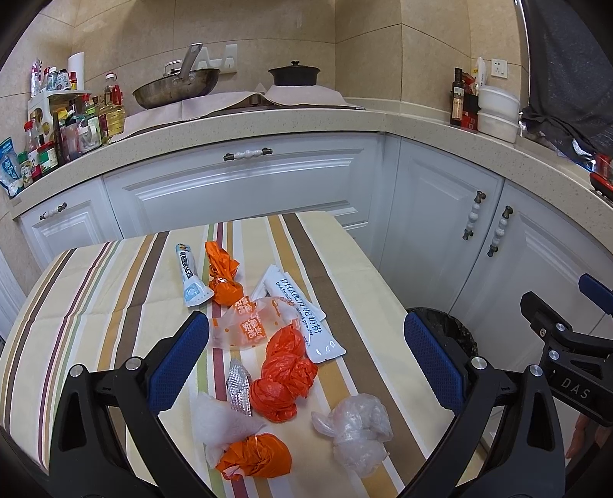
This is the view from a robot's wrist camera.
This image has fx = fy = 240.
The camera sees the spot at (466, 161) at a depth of 410 millimetres.
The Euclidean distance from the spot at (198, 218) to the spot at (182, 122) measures 252 millimetres.
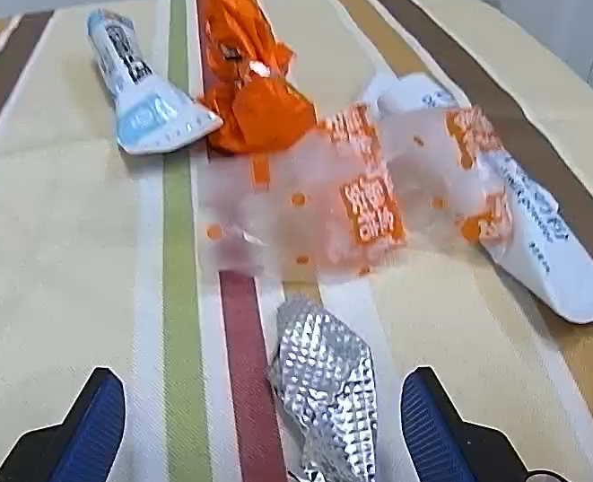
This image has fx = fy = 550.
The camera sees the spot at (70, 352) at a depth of 164 millimetres.
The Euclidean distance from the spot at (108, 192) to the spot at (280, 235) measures 90 millimetres.
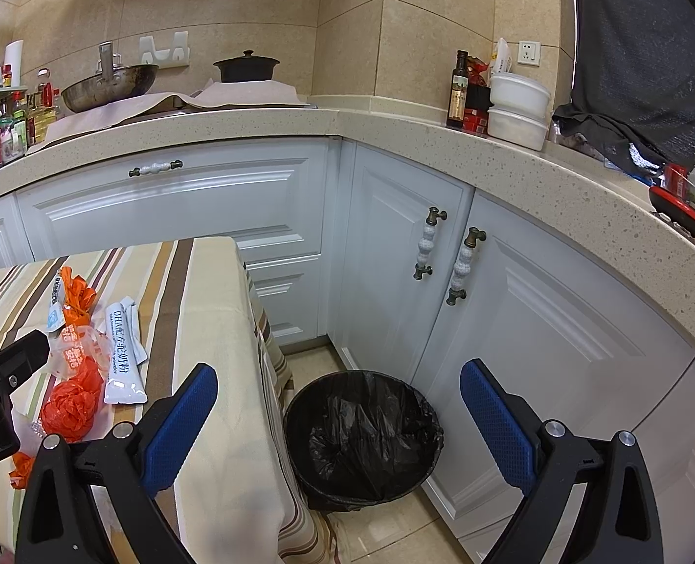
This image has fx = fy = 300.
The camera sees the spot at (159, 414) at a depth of 71 millimetres.
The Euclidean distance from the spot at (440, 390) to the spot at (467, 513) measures 284 millimetres.
